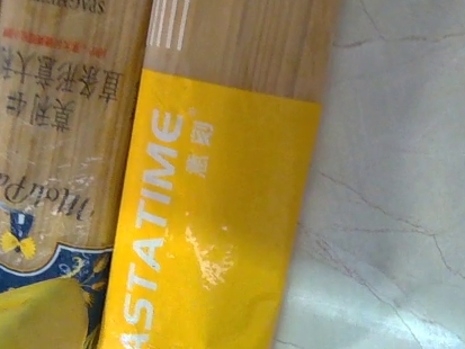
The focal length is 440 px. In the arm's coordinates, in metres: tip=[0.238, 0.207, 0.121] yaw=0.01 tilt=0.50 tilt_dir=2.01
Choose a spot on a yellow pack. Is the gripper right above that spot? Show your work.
Yellow pack: pixel (220, 155)
Where the gripper would land: (335, 209)
Offset right in the image ≈ -0.044 m
Offset up in the image ≈ 0.026 m
Image right, in the arm's axes = (cos(yaw), sin(yaw)) = (cos(0.01), sin(0.01)) = (1.000, 0.010)
Image up, in the arm's axes = (-sin(yaw), cos(yaw)) = (-0.010, 1.000)
Move = offset right * image right + offset up * image up = -0.044 * (1.000, 0.010) + 0.026 * (-0.010, 1.000) = (-0.044, 0.026) m
New position = tip + move = (0.238, 0.207) + (-0.044, 0.026) = (0.194, 0.233) m
Length of the move = sqrt((-0.044)^2 + 0.026^2) = 0.051 m
Lined up (within 0.02 m)? 0.051 >= 0.02, so no
